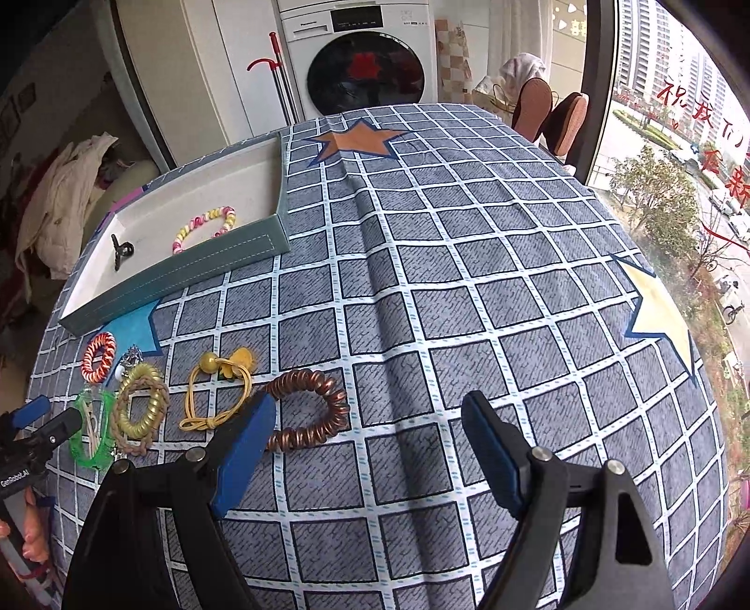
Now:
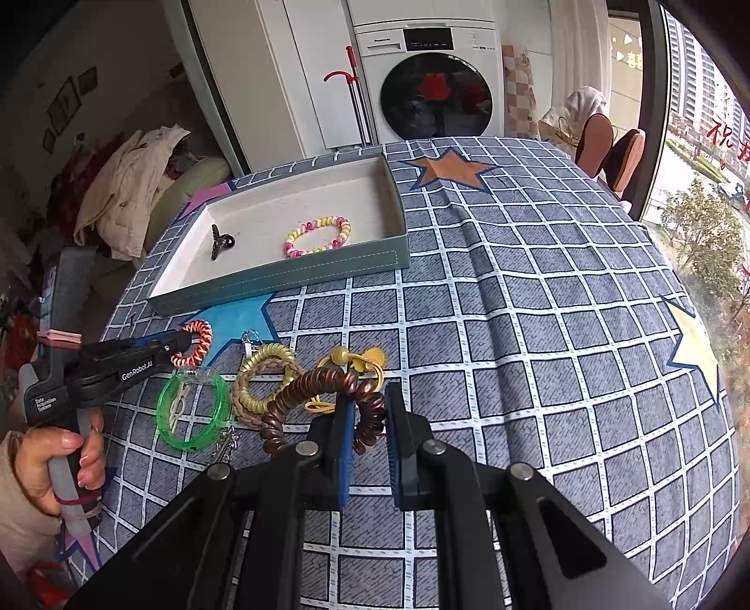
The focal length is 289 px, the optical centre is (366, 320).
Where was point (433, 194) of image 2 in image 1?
[331, 167]
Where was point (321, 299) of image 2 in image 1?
[199, 299]
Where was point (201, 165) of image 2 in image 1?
[131, 170]
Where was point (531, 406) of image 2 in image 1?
[430, 410]
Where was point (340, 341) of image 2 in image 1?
[212, 345]
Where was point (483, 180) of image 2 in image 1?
[391, 146]
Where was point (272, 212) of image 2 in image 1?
[171, 211]
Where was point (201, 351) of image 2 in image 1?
[104, 366]
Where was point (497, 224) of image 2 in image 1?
[398, 190]
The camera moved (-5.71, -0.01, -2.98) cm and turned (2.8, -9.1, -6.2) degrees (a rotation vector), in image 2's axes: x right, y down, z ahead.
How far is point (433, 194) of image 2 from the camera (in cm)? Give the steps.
In image 1: (331, 167)
Lens distortion: too large to triangulate
Depth: about 32.2 cm
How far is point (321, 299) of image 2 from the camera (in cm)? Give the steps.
In image 1: (199, 299)
Lens distortion: too large to triangulate
Depth: about 24.7 cm
